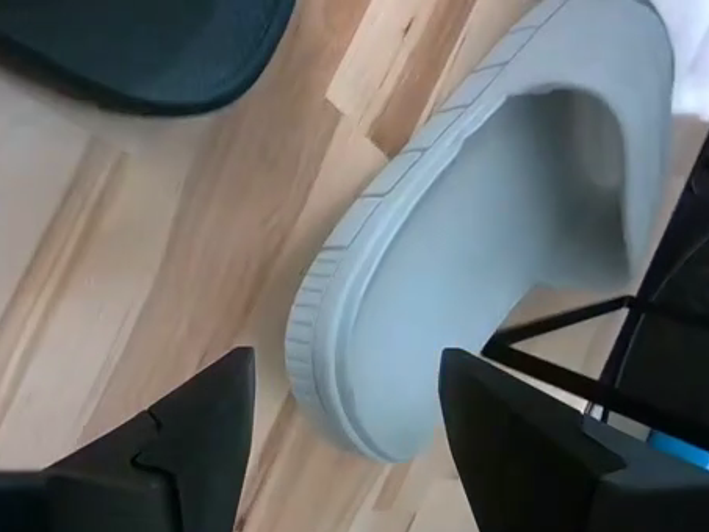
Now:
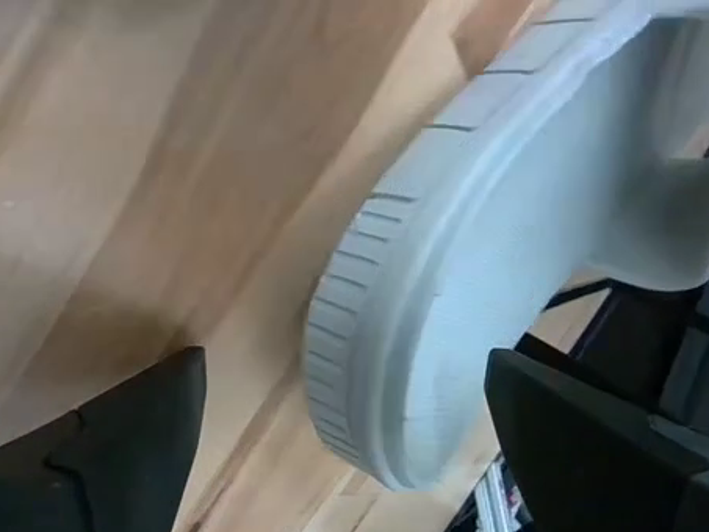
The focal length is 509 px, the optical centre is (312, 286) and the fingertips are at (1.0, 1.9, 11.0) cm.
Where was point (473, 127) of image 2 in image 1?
[385, 193]
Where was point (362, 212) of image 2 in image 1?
[316, 259]
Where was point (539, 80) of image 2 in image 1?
[425, 154]
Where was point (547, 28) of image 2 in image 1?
[441, 116]
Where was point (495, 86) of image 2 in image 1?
[402, 162]
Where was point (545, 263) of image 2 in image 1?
[498, 282]
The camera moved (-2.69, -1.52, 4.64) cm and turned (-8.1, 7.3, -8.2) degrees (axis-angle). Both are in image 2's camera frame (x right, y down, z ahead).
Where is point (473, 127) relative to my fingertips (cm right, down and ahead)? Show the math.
Same point in image 1: (385, 193)
Lens distortion: small
Without the rotation = (385, 193) rotated by (8.1, -7.3, 8.2) degrees = (339, 125)
Shift in x = 339 - 473 = -134 px
Pixels from centre = 339 - 312 = 27 px
Depth = (focal length * move right - pixels from centre * move ahead) / shift = (509 * (-2.69) - 27 * 4.64) / (-134) = (-1369.21 - 125.28) / (-134) = -1494.49 / (-134) = 11.2 cm
Right of the camera = (x - centre x) * depth / focal length = (473 - 312) * 11.2 / 509 = 3.5 cm
Down from the camera = (y - centre y) * depth / focal length = (127 - 286) * 11.2 / 509 = -3.5 cm
From the fingertips = (right, down, depth) - fingertips = (3.5, -3.5, 11.2) - (1.0, 1.9, 11.0) = (2.5, -5.4, 0.2) cm
Between the fingers? no
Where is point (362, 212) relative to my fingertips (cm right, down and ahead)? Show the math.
Same point in image 1: (316, 259)
Lens distortion: small
Without the rotation = (316, 259) rotated by (8.1, -7.3, 8.2) degrees = (260, 182)
Shift in x = 260 - 362 = -102 px
Pixels from centre = 260 - 312 = -52 px
Depth = (focal length * move right - pixels from centre * move ahead) / shift = (509 * (-2.69) - (-52) * 4.64) / (-102) = (-1369.21 - (-241.28)) / (-102) = -1127.93 / (-102) = 11.1 cm
Right of the camera = (x - centre x) * depth / focal length = (362 - 312) * 11.1 / 509 = 1.1 cm
Down from the camera = (y - centre y) * depth / focal length = (212 - 286) * 11.1 / 509 = -1.6 cm
From the fingertips = (right, down, depth) - fingertips = (1.1, -1.6, 11.1) - (1.0, 1.9, 11.0) = (0.1, -3.5, 0.1) cm
Between the fingers? no
